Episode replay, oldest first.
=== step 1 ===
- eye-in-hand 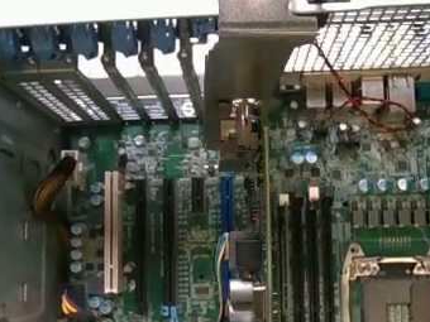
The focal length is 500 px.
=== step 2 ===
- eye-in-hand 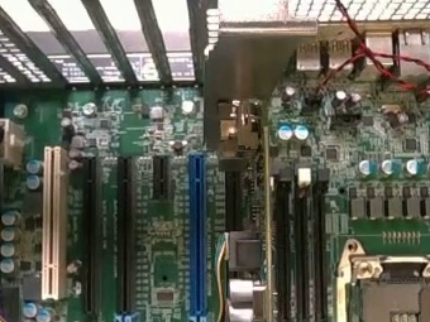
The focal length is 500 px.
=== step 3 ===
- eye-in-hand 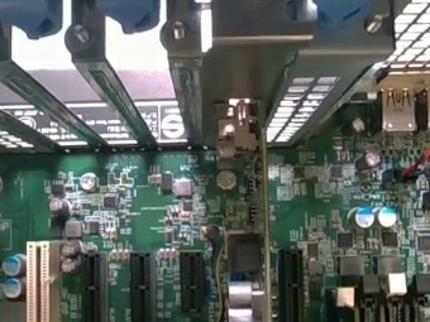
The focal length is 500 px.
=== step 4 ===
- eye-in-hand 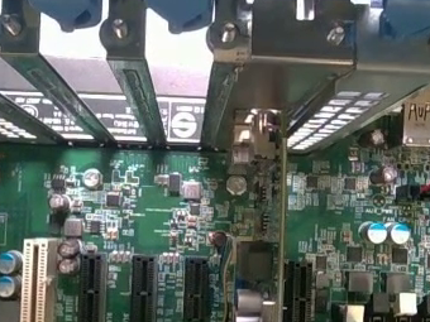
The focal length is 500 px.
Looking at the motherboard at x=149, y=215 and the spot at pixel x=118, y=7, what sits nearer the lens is the spot at pixel x=118, y=7.
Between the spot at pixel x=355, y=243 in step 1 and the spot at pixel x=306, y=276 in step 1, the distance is 4 cm.
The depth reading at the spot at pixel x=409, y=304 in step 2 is 28 cm.
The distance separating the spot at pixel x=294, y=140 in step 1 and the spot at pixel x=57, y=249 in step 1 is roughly 19 cm.
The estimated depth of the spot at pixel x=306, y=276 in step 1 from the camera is 34 cm.
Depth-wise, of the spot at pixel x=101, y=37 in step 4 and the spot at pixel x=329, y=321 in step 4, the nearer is the spot at pixel x=101, y=37 in step 4.
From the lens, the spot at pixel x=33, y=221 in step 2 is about 29 cm away.
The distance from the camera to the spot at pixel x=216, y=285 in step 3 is 21 cm.
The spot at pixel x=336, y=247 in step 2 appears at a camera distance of 28 cm.
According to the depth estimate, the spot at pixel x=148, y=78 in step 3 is 22 cm from the camera.
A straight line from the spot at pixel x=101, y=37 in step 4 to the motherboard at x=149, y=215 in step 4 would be 11 cm long.
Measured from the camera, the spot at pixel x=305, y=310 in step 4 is 19 cm away.
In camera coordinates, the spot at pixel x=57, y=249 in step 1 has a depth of 35 cm.
